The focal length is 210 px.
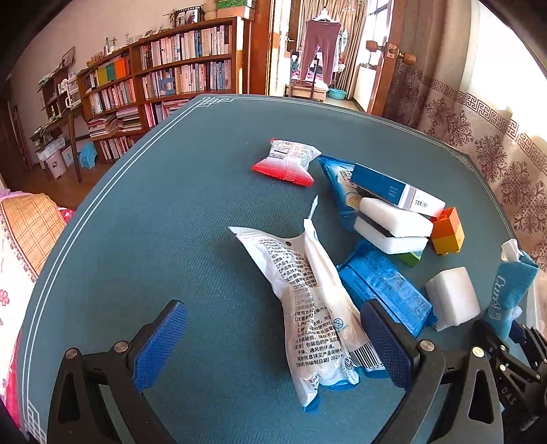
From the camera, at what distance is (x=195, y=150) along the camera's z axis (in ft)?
0.860

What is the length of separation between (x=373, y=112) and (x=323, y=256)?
71.4cm

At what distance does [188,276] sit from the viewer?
15.6cm

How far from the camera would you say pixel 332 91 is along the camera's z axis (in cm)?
295.9

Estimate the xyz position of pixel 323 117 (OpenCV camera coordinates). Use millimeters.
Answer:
(95, -240, 353)

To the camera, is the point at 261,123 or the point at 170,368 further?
the point at 261,123

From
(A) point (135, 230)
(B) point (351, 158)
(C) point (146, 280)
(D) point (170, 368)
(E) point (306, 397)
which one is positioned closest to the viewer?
(E) point (306, 397)

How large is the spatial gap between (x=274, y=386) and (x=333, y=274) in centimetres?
8.4

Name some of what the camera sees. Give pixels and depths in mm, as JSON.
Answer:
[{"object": "blue table", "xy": [171, 222], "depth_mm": 187}, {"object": "blue-and-white carton", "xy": [392, 188], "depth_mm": 143}, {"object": "red-and-white snack packet", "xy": [287, 160], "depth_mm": 210}, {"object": "blue wrapper", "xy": [383, 290], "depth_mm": 134}, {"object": "white sponge", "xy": [392, 225], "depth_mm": 133}, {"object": "white printed packet", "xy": [314, 307], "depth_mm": 115}]

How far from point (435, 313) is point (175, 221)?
0.256 meters

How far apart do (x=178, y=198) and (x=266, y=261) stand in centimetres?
13.2

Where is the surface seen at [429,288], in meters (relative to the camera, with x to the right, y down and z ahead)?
(0.140, 0.044, 0.150)

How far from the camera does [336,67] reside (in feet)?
6.371

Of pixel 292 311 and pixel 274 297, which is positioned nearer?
pixel 292 311

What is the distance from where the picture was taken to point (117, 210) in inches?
7.63

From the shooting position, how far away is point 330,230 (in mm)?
191

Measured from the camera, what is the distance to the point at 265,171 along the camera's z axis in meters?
0.219

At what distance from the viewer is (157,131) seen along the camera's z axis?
30.6 centimetres
